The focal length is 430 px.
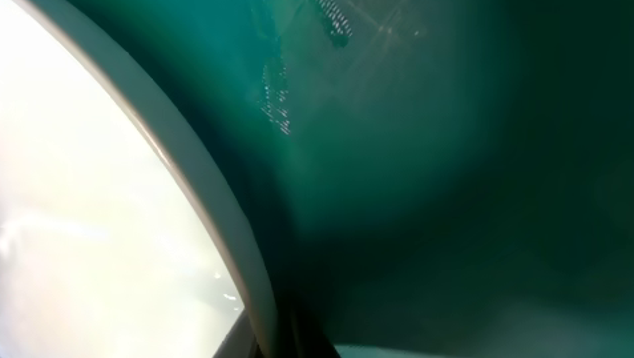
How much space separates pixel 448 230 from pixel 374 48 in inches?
1.35

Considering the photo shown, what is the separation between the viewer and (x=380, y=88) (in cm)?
7.2

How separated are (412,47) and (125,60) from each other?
51mm

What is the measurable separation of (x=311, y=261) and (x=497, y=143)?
42mm

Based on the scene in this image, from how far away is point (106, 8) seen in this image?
0.077m

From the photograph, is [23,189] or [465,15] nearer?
[465,15]

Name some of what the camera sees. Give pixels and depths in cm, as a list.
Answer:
- turquoise plastic tray (492,128): 7.0 cm

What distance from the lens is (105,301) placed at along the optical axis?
10.8 cm

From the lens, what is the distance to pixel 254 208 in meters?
0.086

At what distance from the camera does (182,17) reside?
0.077 metres

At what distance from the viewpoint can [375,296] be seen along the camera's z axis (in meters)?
0.089

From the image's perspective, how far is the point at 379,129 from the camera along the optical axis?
0.245 ft

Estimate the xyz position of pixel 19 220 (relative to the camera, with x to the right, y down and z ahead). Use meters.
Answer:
(-0.078, 0.011, 0.106)

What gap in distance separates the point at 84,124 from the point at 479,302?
8.5 cm

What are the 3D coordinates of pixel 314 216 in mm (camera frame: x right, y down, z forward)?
(-1, 7, 85)

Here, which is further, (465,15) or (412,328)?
(412,328)

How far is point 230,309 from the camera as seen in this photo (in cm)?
9.4
